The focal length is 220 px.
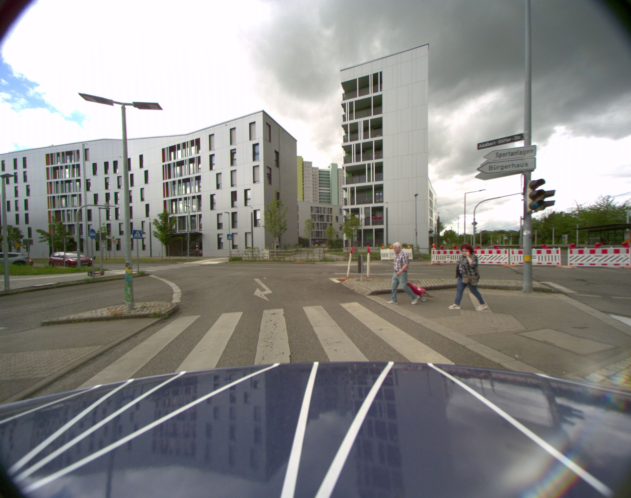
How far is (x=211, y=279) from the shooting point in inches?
495

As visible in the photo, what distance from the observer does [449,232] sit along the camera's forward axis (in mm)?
68754

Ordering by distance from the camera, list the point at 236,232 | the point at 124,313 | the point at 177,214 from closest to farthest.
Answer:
the point at 124,313 → the point at 236,232 → the point at 177,214

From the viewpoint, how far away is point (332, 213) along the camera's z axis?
7891 cm

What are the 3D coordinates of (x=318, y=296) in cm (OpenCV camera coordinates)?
(6, 157, 783)

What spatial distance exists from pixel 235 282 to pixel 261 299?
4.43 m

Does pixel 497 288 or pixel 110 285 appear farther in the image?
pixel 110 285

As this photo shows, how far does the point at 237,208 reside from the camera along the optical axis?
96.6 ft

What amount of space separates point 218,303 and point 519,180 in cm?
985

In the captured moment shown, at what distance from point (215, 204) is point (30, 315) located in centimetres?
2688

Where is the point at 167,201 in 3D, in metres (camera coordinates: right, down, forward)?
(-23.67, -7.85, 35.21)

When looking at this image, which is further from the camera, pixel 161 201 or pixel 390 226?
pixel 161 201

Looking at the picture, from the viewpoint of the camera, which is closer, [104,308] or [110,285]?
[104,308]

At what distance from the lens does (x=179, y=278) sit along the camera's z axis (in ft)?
44.3

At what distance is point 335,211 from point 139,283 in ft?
232

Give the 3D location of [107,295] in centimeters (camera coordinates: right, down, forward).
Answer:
(-861, 181, 913)

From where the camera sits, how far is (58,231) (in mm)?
35565

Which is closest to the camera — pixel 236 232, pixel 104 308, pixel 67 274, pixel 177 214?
pixel 104 308

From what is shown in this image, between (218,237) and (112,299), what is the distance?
2408 cm

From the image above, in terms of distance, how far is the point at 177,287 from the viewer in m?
10.2

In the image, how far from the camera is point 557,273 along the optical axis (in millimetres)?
11398

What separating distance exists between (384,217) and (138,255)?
136 feet

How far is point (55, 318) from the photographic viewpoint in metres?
6.00
